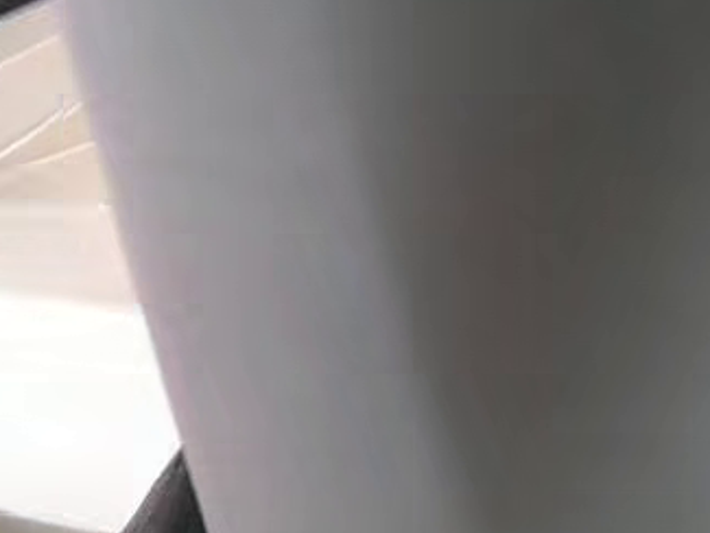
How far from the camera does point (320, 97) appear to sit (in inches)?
1.83

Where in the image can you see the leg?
(499, 315)

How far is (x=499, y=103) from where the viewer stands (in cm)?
4.4

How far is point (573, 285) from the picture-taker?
4.7 centimetres

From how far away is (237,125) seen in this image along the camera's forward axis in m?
0.049

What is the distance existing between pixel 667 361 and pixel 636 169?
0.038 ft

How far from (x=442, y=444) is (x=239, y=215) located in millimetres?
18

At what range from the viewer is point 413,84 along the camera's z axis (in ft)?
0.146

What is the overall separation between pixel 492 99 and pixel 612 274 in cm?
1.1

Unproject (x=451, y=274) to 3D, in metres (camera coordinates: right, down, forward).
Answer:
(0.005, 0.000, 0.048)

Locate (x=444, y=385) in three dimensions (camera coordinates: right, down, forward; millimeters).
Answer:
(5, 7, 51)

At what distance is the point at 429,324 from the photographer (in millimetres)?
49

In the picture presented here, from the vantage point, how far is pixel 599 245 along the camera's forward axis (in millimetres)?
46

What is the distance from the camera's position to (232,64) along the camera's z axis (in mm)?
48
